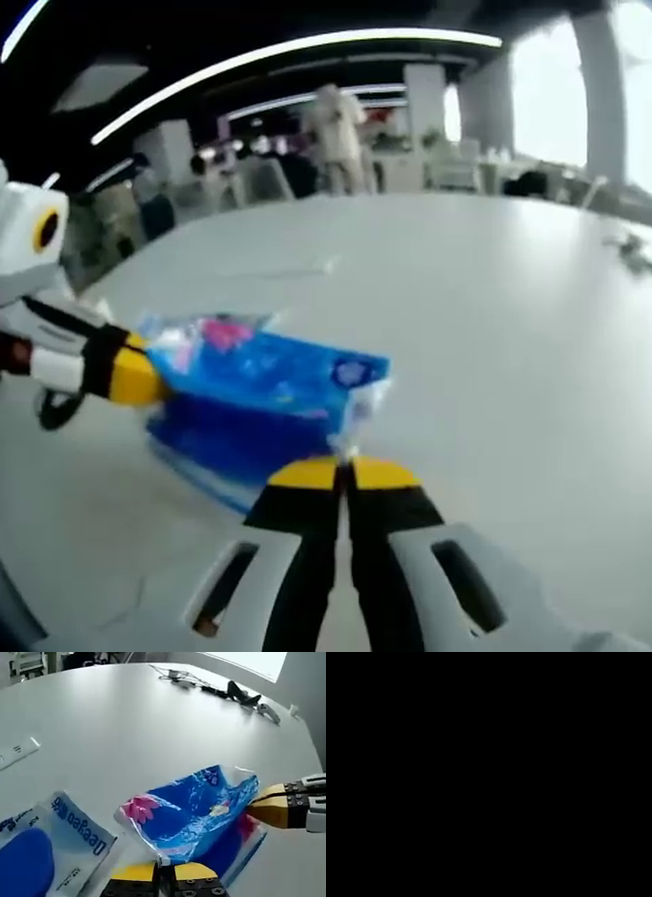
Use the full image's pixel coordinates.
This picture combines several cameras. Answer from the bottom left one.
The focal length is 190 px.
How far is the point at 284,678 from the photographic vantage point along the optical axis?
1.48 metres

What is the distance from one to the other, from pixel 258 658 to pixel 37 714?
209.4cm

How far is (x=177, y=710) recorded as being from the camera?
51.9 cm

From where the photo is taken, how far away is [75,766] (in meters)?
0.27

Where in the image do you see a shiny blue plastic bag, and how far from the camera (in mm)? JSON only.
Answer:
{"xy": [198, 820], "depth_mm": 140}

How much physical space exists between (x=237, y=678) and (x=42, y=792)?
2134 mm

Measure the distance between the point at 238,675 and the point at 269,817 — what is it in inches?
81.97

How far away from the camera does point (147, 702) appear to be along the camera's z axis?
520mm

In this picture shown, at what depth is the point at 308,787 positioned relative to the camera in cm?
15.0

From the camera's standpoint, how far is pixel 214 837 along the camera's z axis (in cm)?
12.6

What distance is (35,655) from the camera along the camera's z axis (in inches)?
73.49

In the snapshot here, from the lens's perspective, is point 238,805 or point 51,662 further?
point 51,662

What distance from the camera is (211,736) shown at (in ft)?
1.43

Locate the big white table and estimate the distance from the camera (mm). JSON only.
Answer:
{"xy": [149, 713], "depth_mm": 463}

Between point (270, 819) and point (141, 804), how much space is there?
12.3cm

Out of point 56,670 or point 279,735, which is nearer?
point 279,735

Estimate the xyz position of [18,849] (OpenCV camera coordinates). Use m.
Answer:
(-0.151, 0.077, 0.141)

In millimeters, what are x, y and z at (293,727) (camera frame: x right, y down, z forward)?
(686, -256, 796)

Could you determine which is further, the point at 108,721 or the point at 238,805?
the point at 108,721
